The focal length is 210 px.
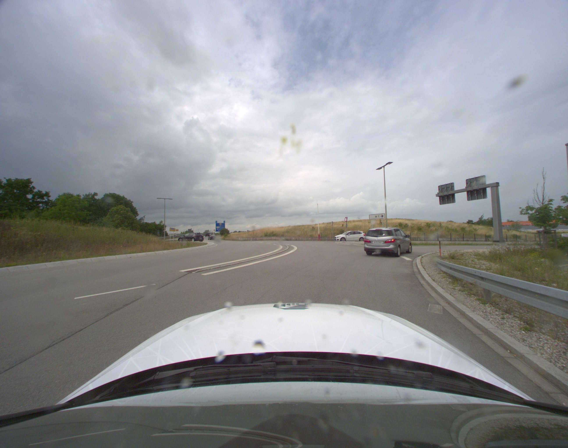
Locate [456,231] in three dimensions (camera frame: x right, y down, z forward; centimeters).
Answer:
(3980, 207, 5012)

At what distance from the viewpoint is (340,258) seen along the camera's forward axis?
1110 centimetres

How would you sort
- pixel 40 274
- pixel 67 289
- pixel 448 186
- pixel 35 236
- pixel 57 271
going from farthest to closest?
1. pixel 448 186
2. pixel 35 236
3. pixel 57 271
4. pixel 40 274
5. pixel 67 289

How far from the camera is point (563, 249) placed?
14321 mm

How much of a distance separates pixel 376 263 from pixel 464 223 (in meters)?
75.5

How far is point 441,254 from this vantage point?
1257cm

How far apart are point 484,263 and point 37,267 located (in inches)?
766

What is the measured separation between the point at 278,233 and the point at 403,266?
1479 inches

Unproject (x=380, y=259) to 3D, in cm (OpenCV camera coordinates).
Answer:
(451, 178, 1033)

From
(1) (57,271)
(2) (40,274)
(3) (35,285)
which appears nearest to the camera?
(3) (35,285)

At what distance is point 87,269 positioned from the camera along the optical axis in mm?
8666

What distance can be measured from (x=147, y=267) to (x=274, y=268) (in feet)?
18.0

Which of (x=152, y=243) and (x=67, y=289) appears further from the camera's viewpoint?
(x=152, y=243)

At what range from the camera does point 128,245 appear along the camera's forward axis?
1775 centimetres

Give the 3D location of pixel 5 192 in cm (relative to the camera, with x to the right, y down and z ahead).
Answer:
(-5642, -591, 4247)

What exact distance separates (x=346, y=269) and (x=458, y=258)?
7370mm

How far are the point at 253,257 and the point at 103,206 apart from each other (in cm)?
6339

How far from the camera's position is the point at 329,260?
401 inches

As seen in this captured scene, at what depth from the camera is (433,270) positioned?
7.24 m

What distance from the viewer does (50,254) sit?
508 inches

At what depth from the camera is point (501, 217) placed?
83.8 feet

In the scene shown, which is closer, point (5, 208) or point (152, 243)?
point (152, 243)

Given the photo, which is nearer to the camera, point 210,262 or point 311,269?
point 311,269
